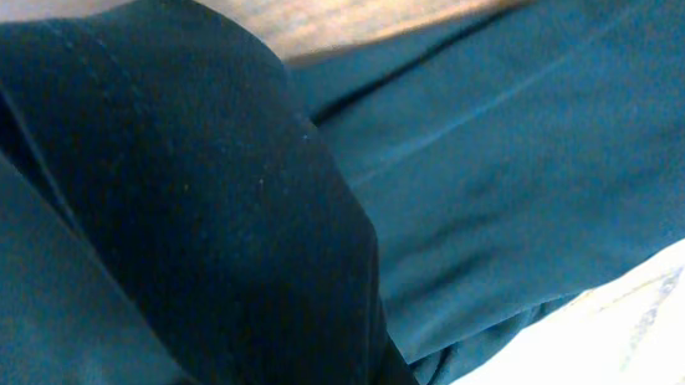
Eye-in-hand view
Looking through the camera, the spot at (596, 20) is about 23.1 cm away.
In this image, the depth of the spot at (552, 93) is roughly 23.0 cm.
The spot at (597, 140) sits 23.5 cm from the camera.
